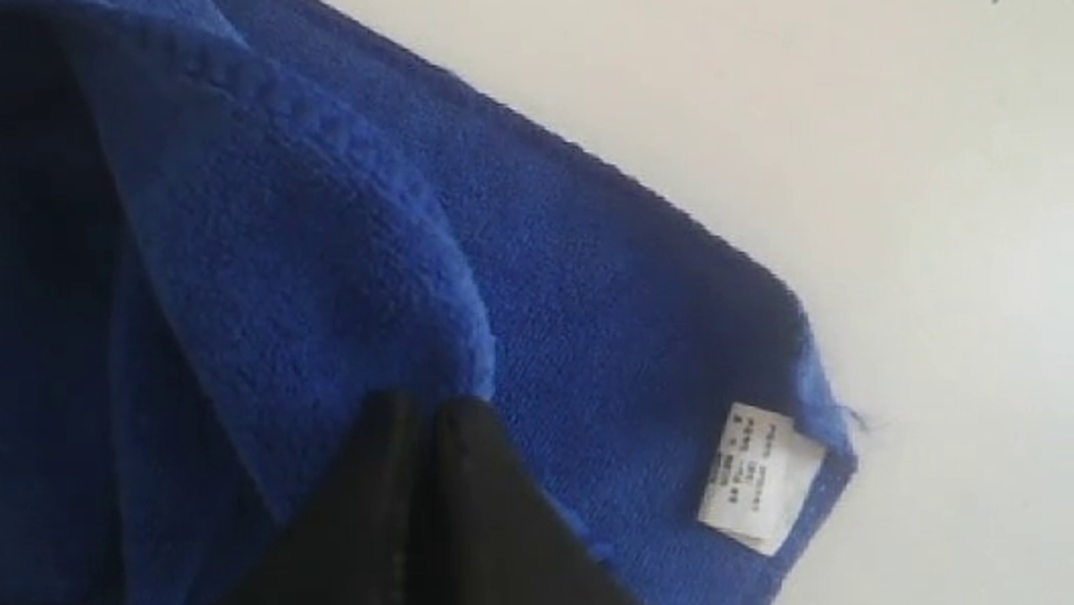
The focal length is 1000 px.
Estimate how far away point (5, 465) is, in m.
0.19
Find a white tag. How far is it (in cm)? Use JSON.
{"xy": [764, 463], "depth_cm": 20.4}
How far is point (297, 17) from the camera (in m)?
0.23
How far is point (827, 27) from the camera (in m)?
0.24
